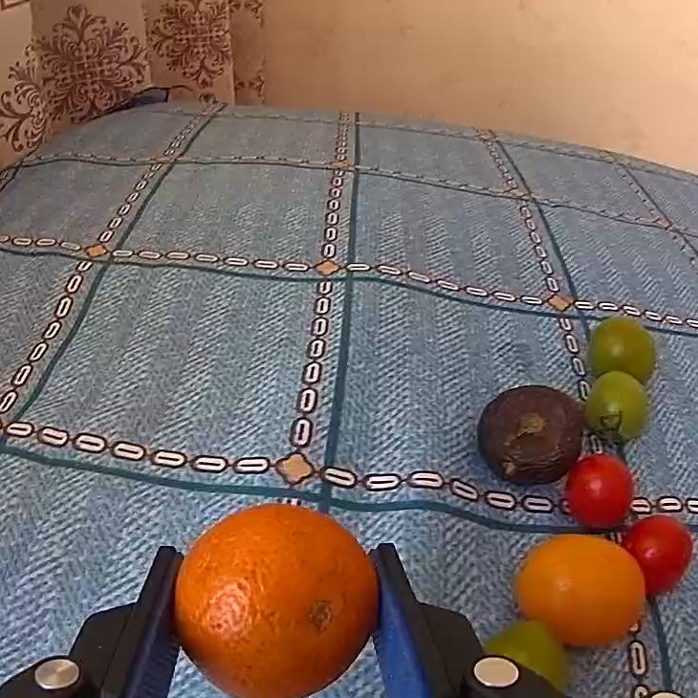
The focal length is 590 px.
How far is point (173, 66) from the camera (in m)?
0.670
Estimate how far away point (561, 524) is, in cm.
20.1
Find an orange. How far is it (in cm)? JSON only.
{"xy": [276, 601], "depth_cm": 9.3}
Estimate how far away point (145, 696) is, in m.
0.078
